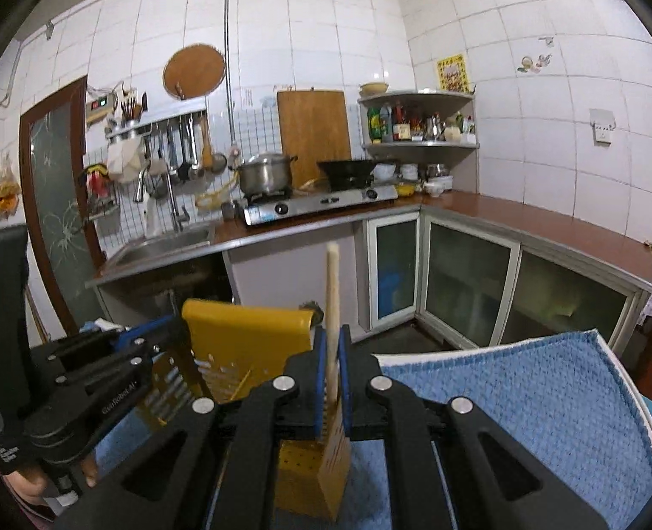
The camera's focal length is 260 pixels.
the point at (425, 296) depth (from camera): 133 centimetres.
the blue towel near (521, 409) → the point at (186, 200) length: 152 centimetres.
Distance (the point at (287, 208), the point at (277, 357)): 90 centimetres.
the blue towel near (521, 409)/the point at (287, 208) closer to camera: The blue towel near (521, 409).
distance between the point at (518, 277) and the point at (449, 62): 146 centimetres.
the point at (449, 62) distance from viewpoint: 120 centimetres.
lens-to-point at (518, 277) distance: 77 centimetres.
measured depth of the point at (186, 200): 124 centimetres.
